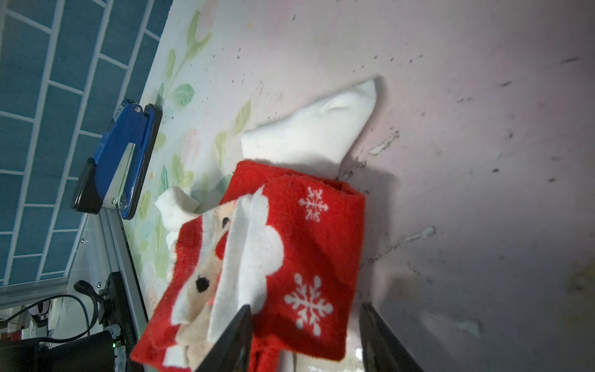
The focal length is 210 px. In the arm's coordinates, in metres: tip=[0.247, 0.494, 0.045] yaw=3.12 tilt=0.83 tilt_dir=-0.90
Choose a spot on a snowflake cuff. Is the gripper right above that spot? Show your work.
Snowflake cuff: pixel (309, 244)
Spot straight below the gripper: (300, 311)
Gap right in the image ~ 0.007 m
Gap up in the image ~ 0.028 m
Image right, in the arm's axes = (cos(yaw), sin(yaw)) = (cos(3.12), sin(3.12)) = (-1.000, 0.022)
Image up, in the arm's axes = (-sin(yaw), cos(yaw)) = (-0.022, -1.000)
Move = gap right * image right + gap up * image up = 0.007 * (-1.000, 0.022) + 0.028 * (-0.022, -1.000) = (-0.008, -0.028) m
Goal = tip + move = (0.247, 0.494) + (-0.008, -0.028) = (0.239, 0.466) m
Distance to move = sqrt((-0.008)**2 + (-0.028)**2) = 0.029 m
Lined up (within 0.02 m)? 0.029 >= 0.02, so no
